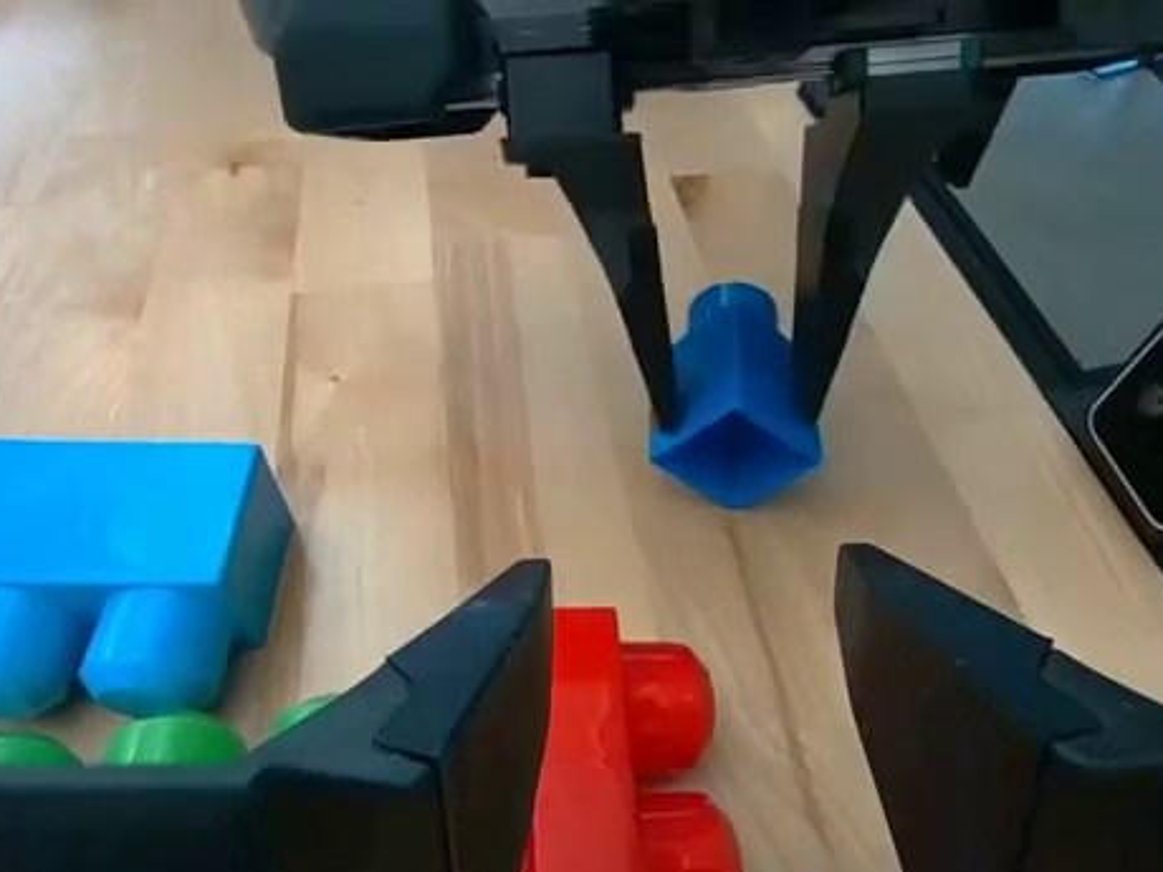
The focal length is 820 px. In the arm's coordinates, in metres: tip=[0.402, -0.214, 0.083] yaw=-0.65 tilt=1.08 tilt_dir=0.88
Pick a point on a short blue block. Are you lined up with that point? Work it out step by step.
Short blue block: at (736, 403)
Where the gripper would land, going straight down: (634, 754)
Error right in the image ≈ 0.026 m
Error up in the image ≈ 0.084 m
Image right, in the arm's axes = (cos(yaw), sin(yaw)) = (cos(-0.65), sin(-0.65)) = (0.796, -0.605)
Image up, in the arm's axes = (-sin(yaw), cos(yaw)) = (0.605, 0.796)
Move = error right × image right + error up × image up = 0.026 × (0.796, -0.605) + 0.084 × (0.605, 0.796) = (0.072, 0.051) m
New position = tip + move = (0.402, -0.214) + (0.072, 0.051) = (0.474, -0.163) m
Distance to move = √(0.072² + 0.051²) = 0.088 m
Lined up (within 0.02 m)? 0.088 ≥ 0.02, so no
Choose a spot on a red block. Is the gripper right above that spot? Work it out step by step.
Red block: at (630, 741)
Where the gripper would land, going straight down: (634, 754)
Error right in the image ≈ 0.000 m
Error up in the image ≈ 0.006 m
Image right, in the arm's axes = (cos(yaw), sin(yaw)) = (cos(-0.65), sin(-0.65)) = (0.796, -0.605)
Image up, in the arm's axes = (-sin(yaw), cos(yaw)) = (0.605, 0.796)
Move = error right × image right + error up × image up = 0.000 × (0.796, -0.605) + 0.006 × (0.605, 0.796) = (0.004, 0.005) m
New position = tip + move = (0.402, -0.214) + (0.004, 0.005) = (0.406, -0.209) m
Distance to move = √(0.004² + 0.005²) = 0.006 m
Lined up (within 0.02 m)? 0.006 < 0.02, so yes
